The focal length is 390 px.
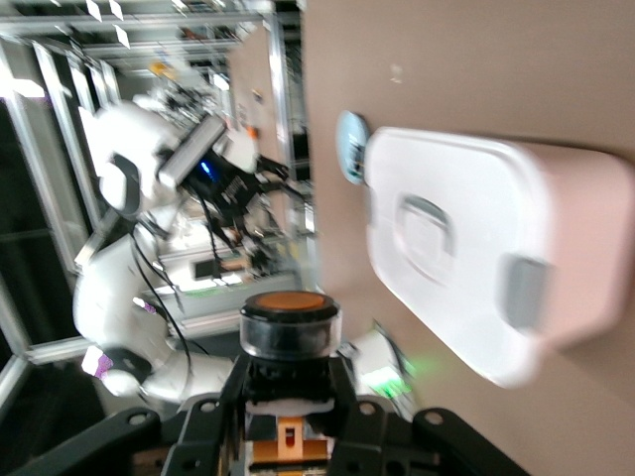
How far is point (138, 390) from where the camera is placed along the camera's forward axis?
2.164 ft

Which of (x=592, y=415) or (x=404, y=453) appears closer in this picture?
(x=404, y=453)

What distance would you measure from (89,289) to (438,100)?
0.67 metres

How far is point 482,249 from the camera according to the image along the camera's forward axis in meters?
0.37

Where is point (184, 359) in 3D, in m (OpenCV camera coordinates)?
(-0.257, 0.227, 0.723)

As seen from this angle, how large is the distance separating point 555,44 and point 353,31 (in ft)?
1.97

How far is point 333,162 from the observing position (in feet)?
4.03

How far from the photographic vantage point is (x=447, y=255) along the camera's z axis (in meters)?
0.42

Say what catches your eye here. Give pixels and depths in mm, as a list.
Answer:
- switch (292,332): 127 mm

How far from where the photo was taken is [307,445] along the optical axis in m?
0.12

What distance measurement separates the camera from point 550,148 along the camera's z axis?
41.0cm

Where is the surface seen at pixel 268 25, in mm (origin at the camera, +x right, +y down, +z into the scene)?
(-257, -1066, 1895)

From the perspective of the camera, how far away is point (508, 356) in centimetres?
37.3

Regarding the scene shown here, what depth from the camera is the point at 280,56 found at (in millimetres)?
1913

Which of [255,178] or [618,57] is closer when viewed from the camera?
[618,57]

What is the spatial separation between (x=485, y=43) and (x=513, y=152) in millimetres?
279

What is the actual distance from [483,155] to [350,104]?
0.73 m

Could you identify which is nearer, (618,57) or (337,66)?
(618,57)
